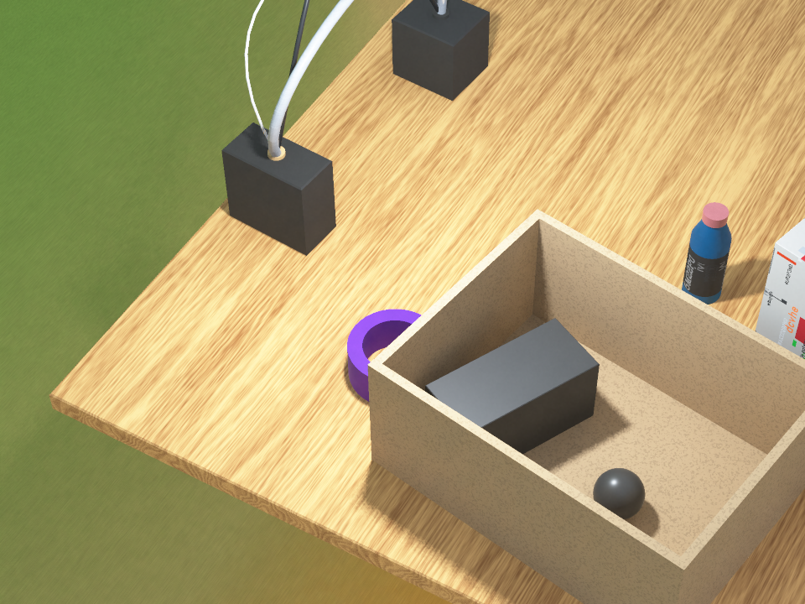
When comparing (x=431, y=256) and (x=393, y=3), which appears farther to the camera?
(x=393, y=3)

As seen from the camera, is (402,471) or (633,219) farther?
(633,219)

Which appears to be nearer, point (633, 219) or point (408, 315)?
point (408, 315)

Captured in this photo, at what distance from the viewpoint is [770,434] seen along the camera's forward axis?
186.0cm

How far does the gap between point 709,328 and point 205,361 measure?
598 millimetres

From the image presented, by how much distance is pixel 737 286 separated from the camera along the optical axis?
206.1 cm

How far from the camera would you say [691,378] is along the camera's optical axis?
1.896 meters

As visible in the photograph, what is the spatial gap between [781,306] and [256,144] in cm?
68.3

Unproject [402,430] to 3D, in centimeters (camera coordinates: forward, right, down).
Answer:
(180.2, 0.0, 14.0)

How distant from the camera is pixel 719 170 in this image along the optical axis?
2.197 m

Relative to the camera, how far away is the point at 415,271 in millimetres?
2083

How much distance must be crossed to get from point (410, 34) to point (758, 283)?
22.87 inches

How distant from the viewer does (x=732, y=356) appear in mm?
1822

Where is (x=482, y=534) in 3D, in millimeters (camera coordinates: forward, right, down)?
(1822, 88, 255)

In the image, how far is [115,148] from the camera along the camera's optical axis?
315.8cm

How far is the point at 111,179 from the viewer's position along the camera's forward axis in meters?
3.103

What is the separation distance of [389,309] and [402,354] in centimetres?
19.0

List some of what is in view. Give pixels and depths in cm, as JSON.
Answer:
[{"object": "box", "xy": [525, 387], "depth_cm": 183.3}, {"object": "bottle", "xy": [708, 254], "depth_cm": 197.4}]
